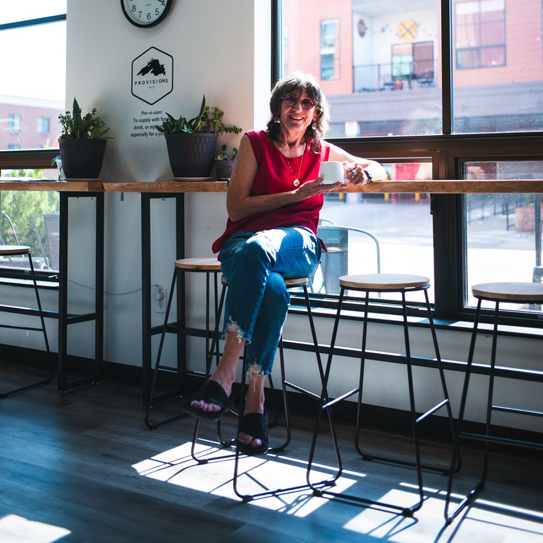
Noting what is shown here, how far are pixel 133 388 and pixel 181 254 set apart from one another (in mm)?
804

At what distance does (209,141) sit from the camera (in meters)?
3.06

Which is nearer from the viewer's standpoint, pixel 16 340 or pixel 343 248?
pixel 343 248

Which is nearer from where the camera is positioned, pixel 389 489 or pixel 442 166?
pixel 389 489

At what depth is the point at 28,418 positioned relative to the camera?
2984 mm

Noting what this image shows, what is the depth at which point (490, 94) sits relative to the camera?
106 inches

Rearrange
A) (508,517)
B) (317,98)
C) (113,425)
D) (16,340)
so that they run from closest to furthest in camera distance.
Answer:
(508,517), (317,98), (113,425), (16,340)

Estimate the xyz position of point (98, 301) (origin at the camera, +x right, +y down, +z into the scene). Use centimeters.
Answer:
(-95, 17, 359)

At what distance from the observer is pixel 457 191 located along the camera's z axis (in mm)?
2248

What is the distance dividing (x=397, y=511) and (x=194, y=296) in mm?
1622

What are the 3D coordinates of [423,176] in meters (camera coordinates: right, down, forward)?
(0.66, -0.42, 2.85)

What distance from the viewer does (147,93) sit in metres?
3.43

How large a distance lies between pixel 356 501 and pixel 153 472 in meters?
0.76

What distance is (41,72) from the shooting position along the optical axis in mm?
4012

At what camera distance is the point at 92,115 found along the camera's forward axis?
3559 millimetres

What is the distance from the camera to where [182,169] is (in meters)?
3.06

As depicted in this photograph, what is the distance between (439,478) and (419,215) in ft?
3.69

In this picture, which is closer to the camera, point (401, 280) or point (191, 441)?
point (401, 280)

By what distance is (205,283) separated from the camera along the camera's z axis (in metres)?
3.30

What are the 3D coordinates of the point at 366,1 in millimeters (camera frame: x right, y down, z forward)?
(426, -1212, 2920)

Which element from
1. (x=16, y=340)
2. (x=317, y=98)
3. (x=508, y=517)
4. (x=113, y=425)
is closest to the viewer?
(x=508, y=517)

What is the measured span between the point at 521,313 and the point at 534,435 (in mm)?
482

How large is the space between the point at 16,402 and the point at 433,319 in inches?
81.1
